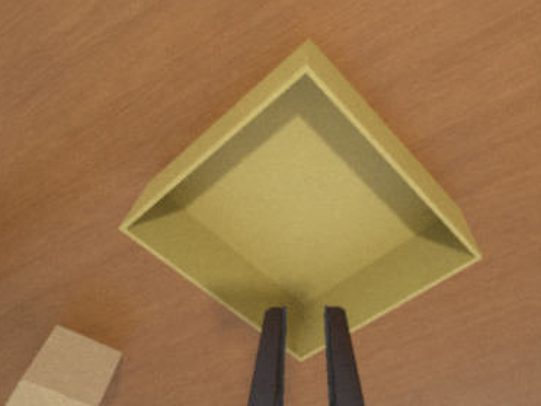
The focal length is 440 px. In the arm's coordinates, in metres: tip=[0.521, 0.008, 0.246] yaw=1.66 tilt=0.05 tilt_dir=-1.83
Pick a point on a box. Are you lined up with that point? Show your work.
Box: pixel (64, 381)
Where the gripper would land: (315, 81)
Offset right in the picture ≈ -0.240 m
Offset up in the picture ≈ -0.289 m
Picture right, in the arm's axes = (cos(yaw), sin(yaw)) = (cos(1.66), sin(1.66)) = (-0.089, 0.996)
Picture up, in the arm's axes = (-sin(yaw), cos(yaw)) = (-0.996, -0.089)
Move = offset right × picture right + offset up × picture up = -0.240 × (-0.089, 0.996) + (-0.289) × (-0.996, -0.089) = (0.309, -0.213) m
Goal = tip + move = (0.521, 0.008) + (0.309, -0.213) = (0.830, -0.205) m
Distance to move = √(0.309² + (-0.213)²) = 0.375 m
Lined up (within 0.02 m)? 0.375 ≥ 0.02, so no
